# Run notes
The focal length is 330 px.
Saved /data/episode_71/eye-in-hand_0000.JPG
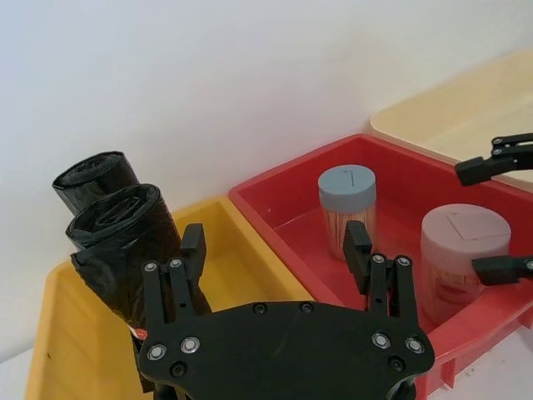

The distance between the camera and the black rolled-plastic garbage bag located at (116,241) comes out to 15.4 cm.
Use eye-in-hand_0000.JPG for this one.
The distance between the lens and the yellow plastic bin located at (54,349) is 24.1 cm.
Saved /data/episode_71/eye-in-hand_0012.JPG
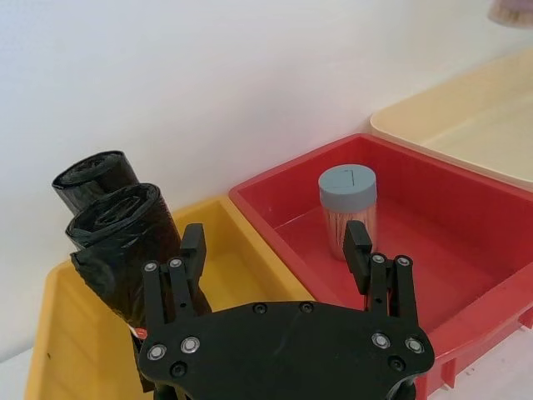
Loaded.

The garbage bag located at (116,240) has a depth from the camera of 15.3 cm.
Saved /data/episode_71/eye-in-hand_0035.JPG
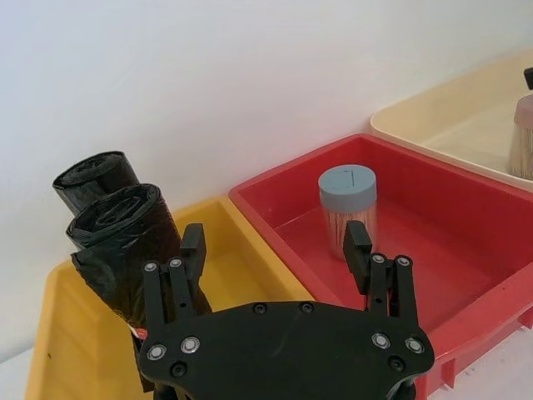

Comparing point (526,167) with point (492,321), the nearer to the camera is point (492,321).
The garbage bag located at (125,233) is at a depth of 15.5 cm.
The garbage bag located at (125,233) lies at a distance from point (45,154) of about 17.7 cm.
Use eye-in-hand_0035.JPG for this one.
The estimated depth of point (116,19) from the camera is 26.1 cm.
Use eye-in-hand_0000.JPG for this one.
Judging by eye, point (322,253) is 34.7 cm from the camera.
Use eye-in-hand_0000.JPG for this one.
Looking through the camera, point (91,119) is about 27.8 cm away.
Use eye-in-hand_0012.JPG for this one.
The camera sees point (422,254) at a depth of 31.8 cm.
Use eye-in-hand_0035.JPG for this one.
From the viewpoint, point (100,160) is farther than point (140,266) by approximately 7.5 cm.
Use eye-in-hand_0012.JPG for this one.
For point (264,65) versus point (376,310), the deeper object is point (264,65).
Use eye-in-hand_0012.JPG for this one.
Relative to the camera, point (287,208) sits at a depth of 39.4 cm.
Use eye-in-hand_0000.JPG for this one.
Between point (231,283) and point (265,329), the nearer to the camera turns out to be point (265,329).
